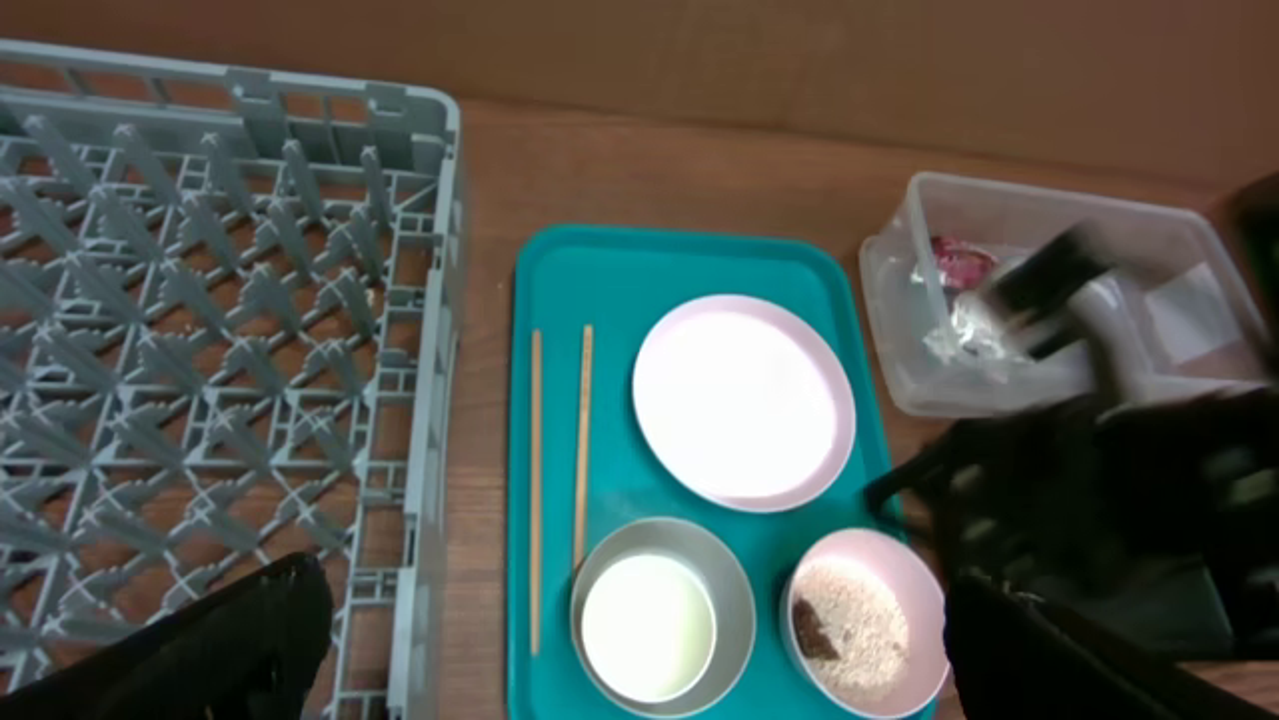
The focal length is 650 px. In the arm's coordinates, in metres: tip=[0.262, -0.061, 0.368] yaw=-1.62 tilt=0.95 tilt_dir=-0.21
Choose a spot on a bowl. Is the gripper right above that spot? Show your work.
Bowl: pixel (664, 539)
Going straight down, the gripper lands at: (512, 672)
Error right in the image ≈ 0.093 m
Error up in the image ≈ 0.084 m
Image right, in the arm's axes = (cos(yaw), sin(yaw)) = (cos(-1.62), sin(-1.62)) = (-0.049, -0.999)
Image up, in the arm's axes = (-sin(yaw), cos(yaw)) = (0.999, -0.049)
Move = error right × image right + error up × image up = 0.093 × (-0.049, -0.999) + 0.084 × (0.999, -0.049) = (0.079, -0.097) m
Goal = tip + move = (0.262, -0.061) + (0.079, -0.097) = (0.341, -0.158) m
Distance to move = √(0.079² + (-0.097)²) = 0.125 m
Lined up (within 0.02 m)? 0.125 ≥ 0.02, so no
